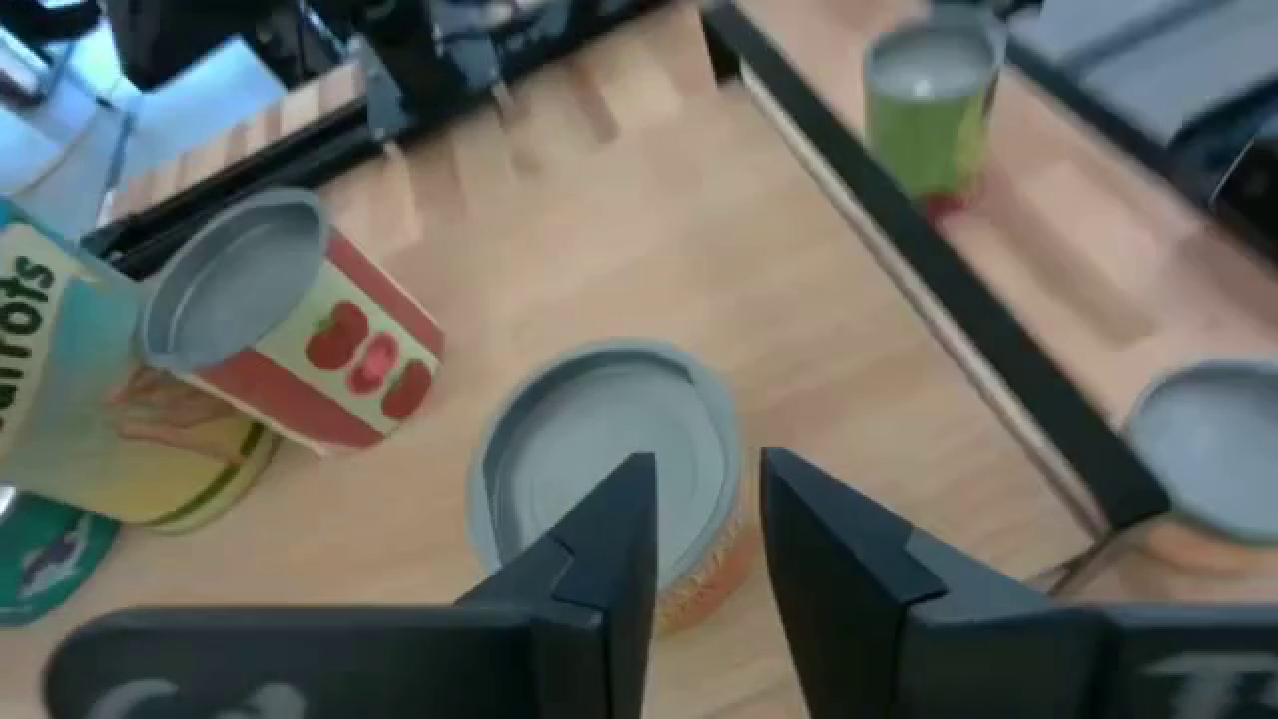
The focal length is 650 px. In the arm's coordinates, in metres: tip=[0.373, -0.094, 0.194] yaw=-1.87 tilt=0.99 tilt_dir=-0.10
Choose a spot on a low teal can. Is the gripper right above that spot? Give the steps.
Low teal can: at (54, 538)
Where the gripper would land: (730, 522)
Gap right in the picture ≈ -0.217 m
Gap up in the picture ≈ 0.024 m, after correcting for the viewing angle (in raw pixels, the point is below the landing spot)
Picture right, in the arm's axes = (cos(yaw), sin(yaw)) = (cos(-1.87), sin(-1.87)) = (-0.295, -0.956)
Picture up, in the arm's axes = (-sin(yaw), cos(yaw)) = (0.956, -0.295)
Move = gap right × picture right + gap up × picture up = -0.217 × (-0.295, -0.956) + 0.024 × (0.956, -0.295) = (0.087, 0.200) m
Target = tip + move = (0.373, -0.094) + (0.087, 0.200) = (0.460, 0.106) m
Distance to move = √(0.087² + 0.200²) = 0.218 m
Lined up (within 0.02 m)? 0.218 ≥ 0.02, so no
